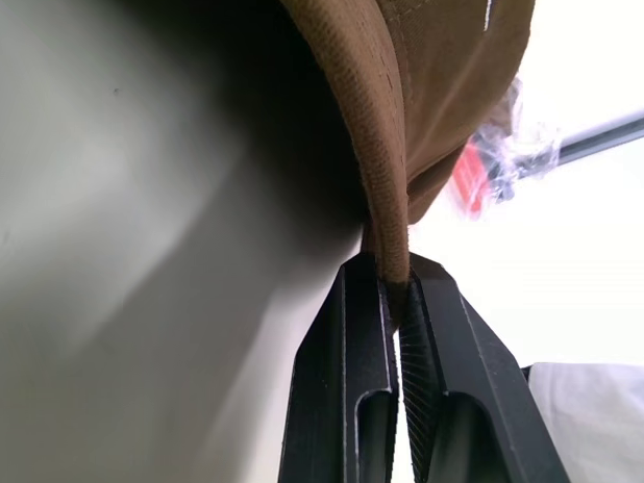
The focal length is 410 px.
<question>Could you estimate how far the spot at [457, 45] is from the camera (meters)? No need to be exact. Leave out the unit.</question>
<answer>0.11</answer>
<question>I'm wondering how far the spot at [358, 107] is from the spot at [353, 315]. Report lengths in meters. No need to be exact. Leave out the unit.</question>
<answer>0.03</answer>
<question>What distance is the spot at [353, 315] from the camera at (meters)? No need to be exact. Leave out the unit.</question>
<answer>0.07</answer>
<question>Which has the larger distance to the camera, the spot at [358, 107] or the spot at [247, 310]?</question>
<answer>spot at [247, 310]</answer>
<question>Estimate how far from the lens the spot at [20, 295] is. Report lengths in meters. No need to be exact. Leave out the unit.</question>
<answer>0.07</answer>
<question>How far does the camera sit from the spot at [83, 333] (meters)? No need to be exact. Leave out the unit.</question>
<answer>0.08</answer>
